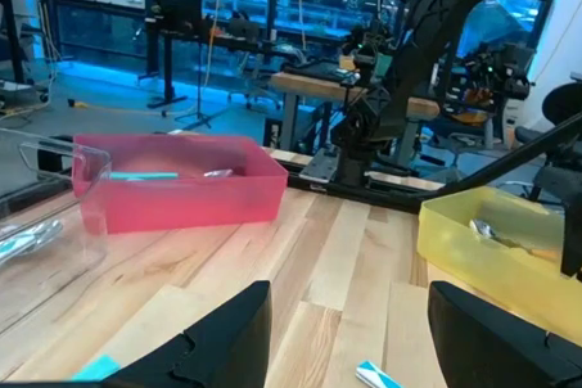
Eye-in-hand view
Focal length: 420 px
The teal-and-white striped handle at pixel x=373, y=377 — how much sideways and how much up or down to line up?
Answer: right by 3.7 cm / down by 16.7 cm
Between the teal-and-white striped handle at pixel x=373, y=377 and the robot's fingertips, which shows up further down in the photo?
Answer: the teal-and-white striped handle at pixel x=373, y=377
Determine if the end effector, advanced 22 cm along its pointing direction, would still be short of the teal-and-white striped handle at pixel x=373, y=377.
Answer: no
